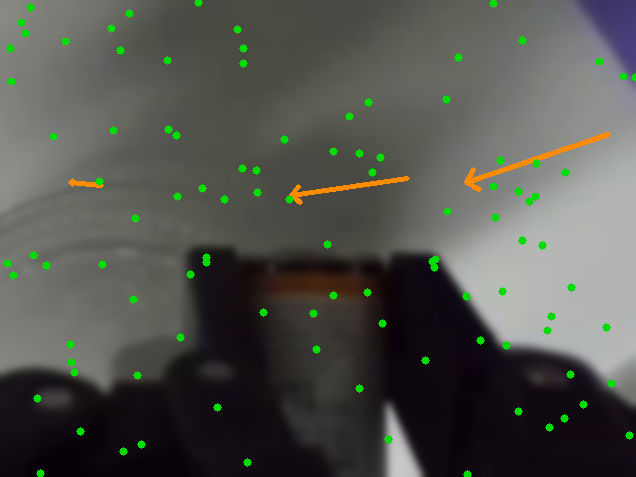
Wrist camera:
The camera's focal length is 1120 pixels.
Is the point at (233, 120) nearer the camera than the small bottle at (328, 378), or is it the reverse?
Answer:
the small bottle at (328, 378)
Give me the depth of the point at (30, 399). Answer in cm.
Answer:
11.6 centimeters
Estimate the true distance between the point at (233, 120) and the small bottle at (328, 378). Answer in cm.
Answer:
12.4 centimeters
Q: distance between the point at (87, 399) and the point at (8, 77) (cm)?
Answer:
16.9 centimeters
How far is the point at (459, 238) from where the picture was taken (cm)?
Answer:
28.9 centimeters
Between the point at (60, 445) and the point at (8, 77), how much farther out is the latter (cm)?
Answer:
15.9 centimeters
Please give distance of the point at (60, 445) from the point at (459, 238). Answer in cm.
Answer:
19.0 centimeters
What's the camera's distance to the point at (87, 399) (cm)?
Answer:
11.8 centimeters
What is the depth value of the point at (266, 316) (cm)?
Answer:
16.6 centimeters
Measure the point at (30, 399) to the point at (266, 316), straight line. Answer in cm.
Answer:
5.5 centimeters
